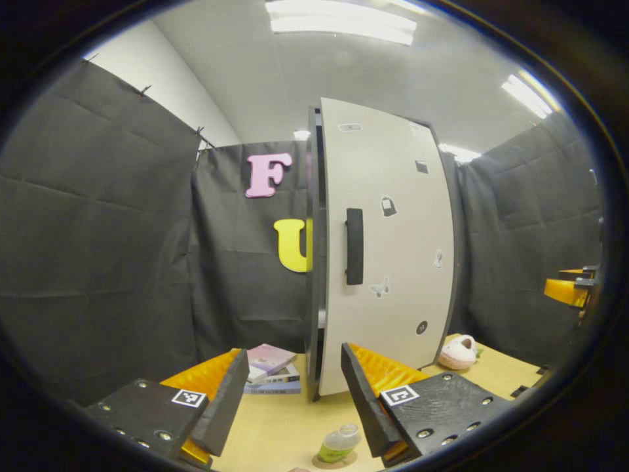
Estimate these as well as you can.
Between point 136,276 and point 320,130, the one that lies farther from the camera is point 136,276.
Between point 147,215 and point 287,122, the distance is 2802 mm.
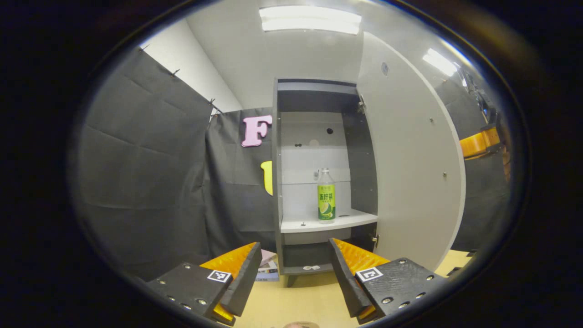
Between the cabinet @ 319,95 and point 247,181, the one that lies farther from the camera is point 247,181.
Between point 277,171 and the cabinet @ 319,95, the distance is 453 mm.
